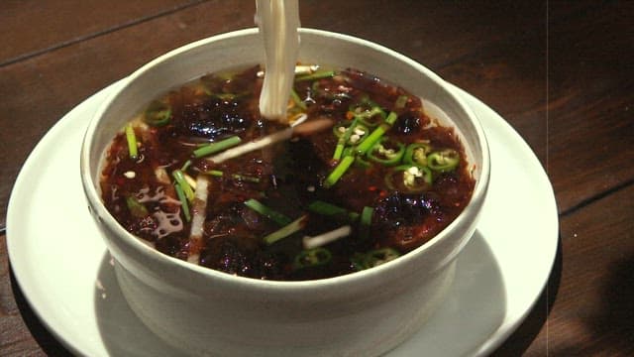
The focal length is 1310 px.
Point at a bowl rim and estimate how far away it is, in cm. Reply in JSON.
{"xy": [282, 284], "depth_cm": 46.6}
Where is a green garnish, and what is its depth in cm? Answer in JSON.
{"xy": [267, 212], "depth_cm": 53.2}
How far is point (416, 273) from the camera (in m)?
0.485
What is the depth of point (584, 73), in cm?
68.7
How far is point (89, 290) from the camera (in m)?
0.533
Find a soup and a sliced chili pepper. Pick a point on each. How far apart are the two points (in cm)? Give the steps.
Soup: at (287, 176), depth ≈ 55.5 cm
Sliced chili pepper: at (409, 178), depth ≈ 55.9 cm
Offset across the image ≈ 5.2 cm
Depth offset = 55.9 − 55.5 = 0.4 cm
Distance = √(offset across the image² + depth offset²) = √(5.2² + 0.4²) = 5.2 cm
